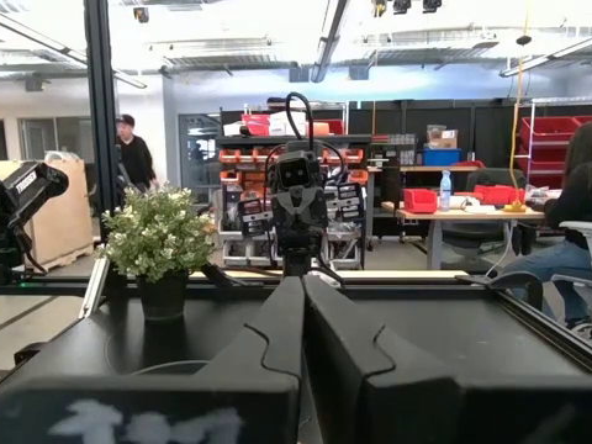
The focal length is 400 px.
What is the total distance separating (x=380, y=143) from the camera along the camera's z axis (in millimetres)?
2395

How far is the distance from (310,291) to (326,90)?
485.1 cm

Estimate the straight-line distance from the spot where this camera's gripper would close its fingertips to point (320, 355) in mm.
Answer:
29

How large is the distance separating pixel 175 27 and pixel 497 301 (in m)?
4.425

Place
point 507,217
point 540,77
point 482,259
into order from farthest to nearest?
point 540,77 > point 482,259 > point 507,217

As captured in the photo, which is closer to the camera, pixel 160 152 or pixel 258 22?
pixel 258 22

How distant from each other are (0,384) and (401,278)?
65.3 cm

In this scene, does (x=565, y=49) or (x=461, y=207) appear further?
(x=565, y=49)

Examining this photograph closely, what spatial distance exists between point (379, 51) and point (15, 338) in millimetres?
4314

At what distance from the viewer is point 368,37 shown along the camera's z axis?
14.622 ft

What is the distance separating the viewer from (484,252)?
309.6 centimetres

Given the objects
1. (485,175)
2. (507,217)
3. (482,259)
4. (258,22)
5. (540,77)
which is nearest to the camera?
(507,217)

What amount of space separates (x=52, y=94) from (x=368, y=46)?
12.197ft

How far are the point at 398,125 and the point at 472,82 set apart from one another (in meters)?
1.467

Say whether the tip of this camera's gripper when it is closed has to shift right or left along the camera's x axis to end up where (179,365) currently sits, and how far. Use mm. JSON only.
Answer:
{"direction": "left", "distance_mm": 147}

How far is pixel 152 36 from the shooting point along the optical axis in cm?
427.6

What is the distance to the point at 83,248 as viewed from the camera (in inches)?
149.90

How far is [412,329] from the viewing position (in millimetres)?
604

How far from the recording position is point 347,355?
2.63 inches

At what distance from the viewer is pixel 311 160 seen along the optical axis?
58.6cm

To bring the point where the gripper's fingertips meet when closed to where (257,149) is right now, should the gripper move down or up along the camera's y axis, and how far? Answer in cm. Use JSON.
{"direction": "up", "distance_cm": 42.6}

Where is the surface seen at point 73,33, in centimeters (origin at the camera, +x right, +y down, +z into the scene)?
(-231.0, -195.2, 393.6)

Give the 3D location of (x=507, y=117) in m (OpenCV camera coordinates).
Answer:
(1.898, -0.941, 3.781)

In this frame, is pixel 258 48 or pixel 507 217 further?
pixel 258 48

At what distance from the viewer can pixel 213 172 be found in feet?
15.788

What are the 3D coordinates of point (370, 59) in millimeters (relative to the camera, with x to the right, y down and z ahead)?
(828, -1826, 4592)

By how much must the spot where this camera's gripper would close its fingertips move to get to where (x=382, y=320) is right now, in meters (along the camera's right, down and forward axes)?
(0.133, 0.134, 0.527)
